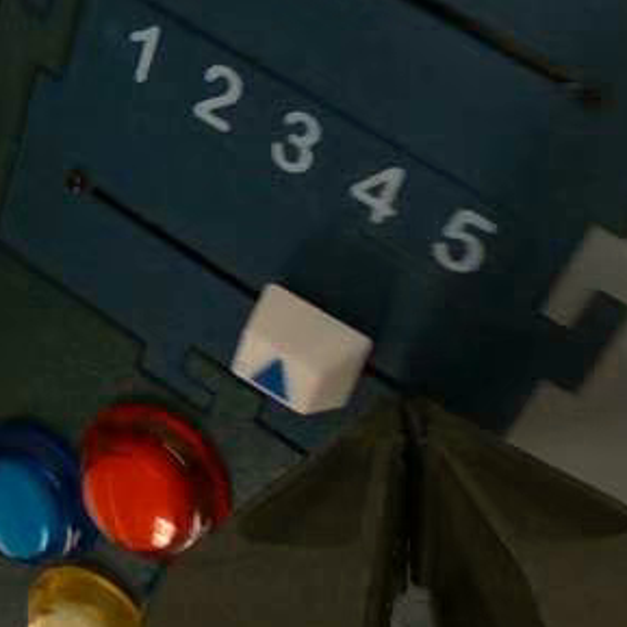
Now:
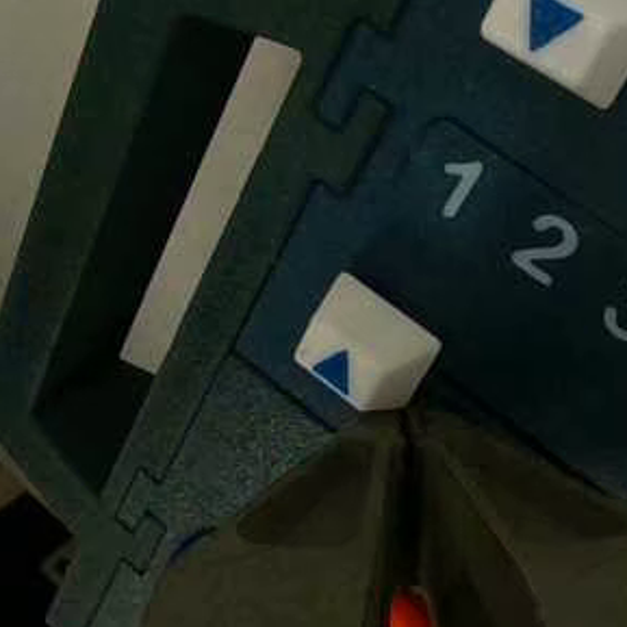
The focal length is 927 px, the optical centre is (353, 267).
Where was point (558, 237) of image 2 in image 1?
[225, 85]
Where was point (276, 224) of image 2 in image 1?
[11, 112]
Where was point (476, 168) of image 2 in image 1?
[154, 32]
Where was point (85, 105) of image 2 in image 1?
out of view
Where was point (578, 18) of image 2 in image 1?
out of view
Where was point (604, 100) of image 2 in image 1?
out of view
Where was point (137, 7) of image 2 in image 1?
out of view
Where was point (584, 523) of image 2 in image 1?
on the gripper
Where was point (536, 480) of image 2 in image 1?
on the gripper
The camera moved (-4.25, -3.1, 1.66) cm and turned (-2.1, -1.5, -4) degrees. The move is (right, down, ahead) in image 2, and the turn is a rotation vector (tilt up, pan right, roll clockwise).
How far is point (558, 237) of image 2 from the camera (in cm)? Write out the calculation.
Same point in image 1: (225, 85)
Lens distortion: small
Without the rotation = (225, 85) rotated by (2.1, 1.5, 4) degrees = (263, 42)
Shift in x = 263 − 558 = -295 px
Pixels from centre = 263 − 353 = -90 px
Depth = (focal length × move right − pixels from centre × move ahead) ÷ shift = (927 × (-4.25) − (-90) × 1.66) ÷ (-295) = (-3939.75 − (-149.4)) ÷ (-295) = -3790.35 ÷ (-295) = 12.8 cm
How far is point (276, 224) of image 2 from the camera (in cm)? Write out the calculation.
Same point in image 1: (11, 112)
Lens distortion: small
Without the rotation = (11, 112) rotated by (2.1, 1.5, 4) degrees = (49, 56)
Shift in x = 49 − 276 = -227 px
Pixels from centre = 49 − 353 = -304 px
Depth = (focal length × move right − pixels from centre × move ahead) ÷ shift = (927 × (-4.25) − (-304) × 1.66) ÷ (-227) = (-3939.75 − (-504.64)) ÷ (-227) = -3435.11 ÷ (-227) = 15.1 cm
